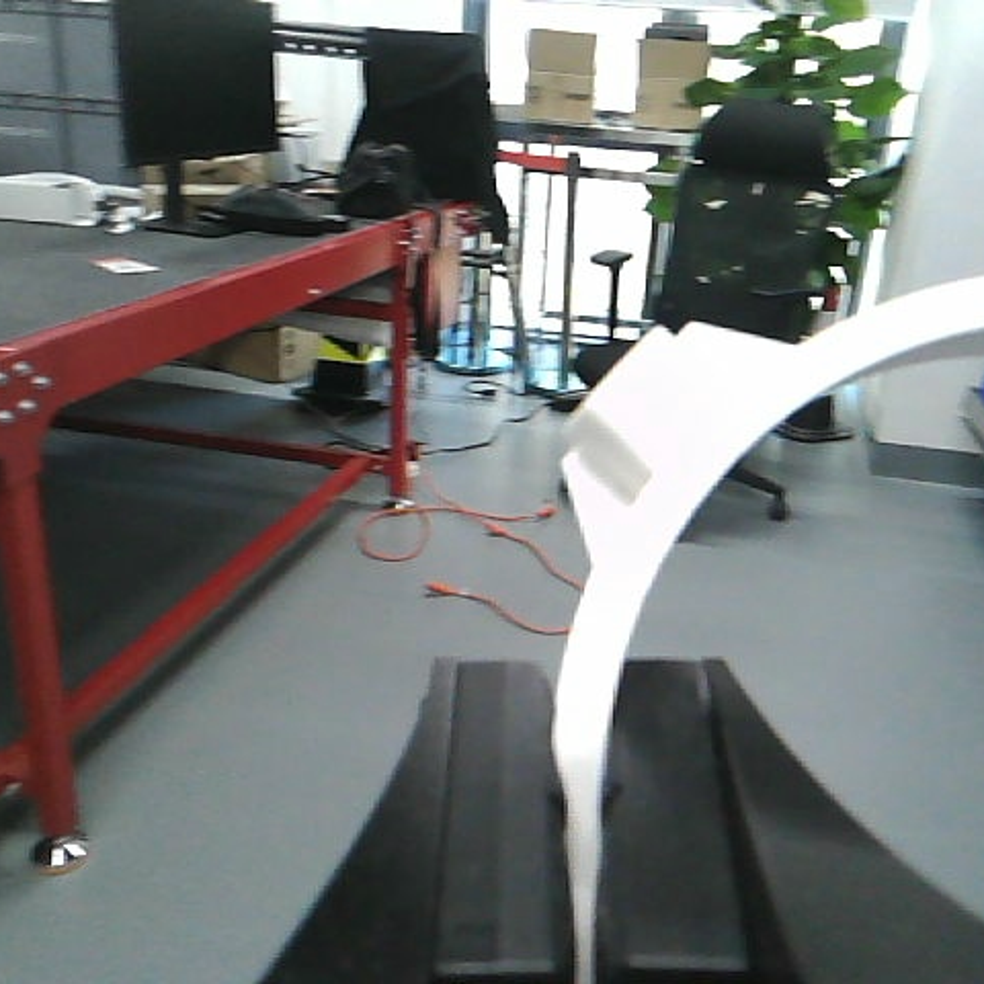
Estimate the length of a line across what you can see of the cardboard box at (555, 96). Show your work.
Actual span ≈ 25.3 cm
Endpoints: (524, 94), (594, 100)
Span in pixels = √((594 − 524)² + (100 − 94)²) = 70 px
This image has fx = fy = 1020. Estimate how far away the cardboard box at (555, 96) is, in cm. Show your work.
Distance from the camera = focal length × actual span / span in pixels = 1020 × 25.3 / 70 = 368.7 cm
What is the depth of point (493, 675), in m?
0.105
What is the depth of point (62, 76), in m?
2.506
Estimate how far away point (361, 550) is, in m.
2.551
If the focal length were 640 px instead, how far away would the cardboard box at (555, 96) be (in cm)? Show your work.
Distance from the camera = focal length × actual span / span in pixels = 640 × 25.3 / 70 = 231.3 cm
